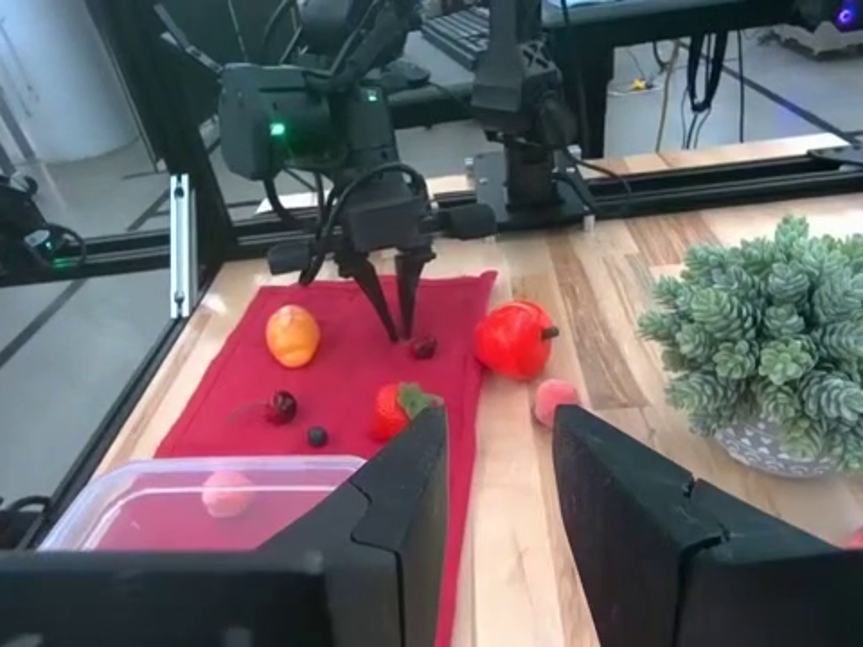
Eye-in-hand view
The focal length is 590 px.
the strawberry at (401,398) distance along gripper axis:
259 mm
TCP to the wrinkled dark red fruit at (421,349) along tool axis:
345 mm
axial distance tip to the small dark berry at (319,434):
264 mm
jaw alignment to the small dark berry at (319,434):
left by 100 mm, then down by 161 mm
lateral correction for the wrinkled dark red fruit at (421,349):
left
end effector lateral offset to the strawberry at (401,398):
left by 41 mm
